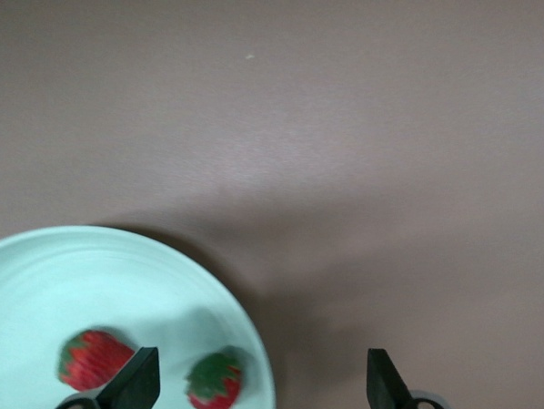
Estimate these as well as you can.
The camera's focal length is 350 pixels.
Prompt: By how much, and which way, is the red strawberry located at [93, 357] off to the side of the gripper?
(A) 3.6 inches to the left (B) 3.6 inches to the right
Response: (A) 3.6 inches to the left

Prompt: How far across, left or right, is the plate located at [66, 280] from the jaws?
(A) 4.4 inches to the left (B) 4.4 inches to the right
Response: (A) 4.4 inches to the left

Prompt: Measure how far the red strawberry located at [93, 357] sits above or below the gripper's centerline in the wrist view.
Response: 0.4 inches down

Prompt: find the forward offset of the plate from the fingertips along the tool axis
(A) 1.2 inches (B) 1.7 inches
Response: (A) 1.2 inches

Prompt: In the gripper's own coordinates, how far up or down is the plate from its approach axis?
(A) 1.1 inches up (B) 1.1 inches down
Response: (A) 1.1 inches up

